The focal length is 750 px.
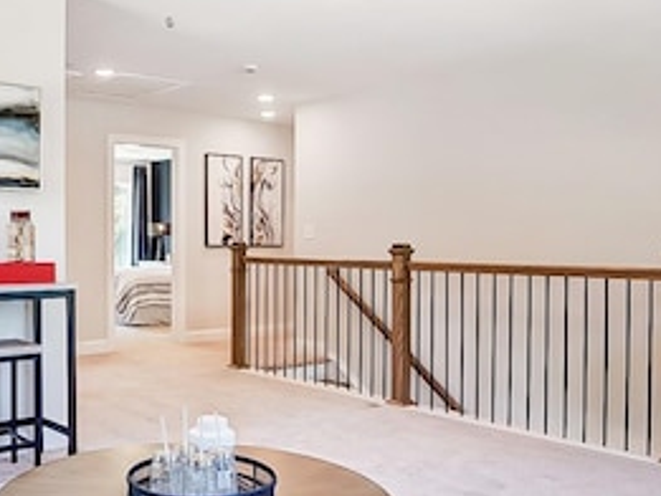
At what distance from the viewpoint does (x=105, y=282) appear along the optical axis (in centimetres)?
687

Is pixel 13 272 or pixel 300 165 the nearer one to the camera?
pixel 13 272

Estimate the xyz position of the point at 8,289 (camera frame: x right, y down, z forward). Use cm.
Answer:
(-149, 19, 326)

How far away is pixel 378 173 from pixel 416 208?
1.68ft

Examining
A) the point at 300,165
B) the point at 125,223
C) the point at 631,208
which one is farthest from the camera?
the point at 125,223

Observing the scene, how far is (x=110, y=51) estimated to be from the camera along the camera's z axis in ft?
17.2

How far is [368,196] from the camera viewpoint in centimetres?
706

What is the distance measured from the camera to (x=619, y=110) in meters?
5.68

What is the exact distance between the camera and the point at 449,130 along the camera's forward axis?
21.4ft

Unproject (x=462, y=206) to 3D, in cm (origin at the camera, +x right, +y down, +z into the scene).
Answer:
(102, -35, 649)

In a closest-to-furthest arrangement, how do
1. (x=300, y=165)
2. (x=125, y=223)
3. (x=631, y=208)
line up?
1. (x=631, y=208)
2. (x=300, y=165)
3. (x=125, y=223)

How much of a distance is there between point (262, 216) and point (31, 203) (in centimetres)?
479

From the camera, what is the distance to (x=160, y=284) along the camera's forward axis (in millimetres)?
8513

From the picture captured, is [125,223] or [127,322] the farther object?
[125,223]

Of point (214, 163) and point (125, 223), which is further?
point (125, 223)

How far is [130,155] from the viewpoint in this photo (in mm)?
9534

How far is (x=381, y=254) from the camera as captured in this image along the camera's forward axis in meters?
7.02

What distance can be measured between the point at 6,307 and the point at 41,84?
1.21m

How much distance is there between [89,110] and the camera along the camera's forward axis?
6796 mm

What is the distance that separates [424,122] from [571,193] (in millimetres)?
1370

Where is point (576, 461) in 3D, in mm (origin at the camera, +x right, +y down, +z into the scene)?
(1167, 1060, 4026)

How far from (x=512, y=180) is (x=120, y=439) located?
3.70 metres

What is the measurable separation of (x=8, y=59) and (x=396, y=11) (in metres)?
2.29
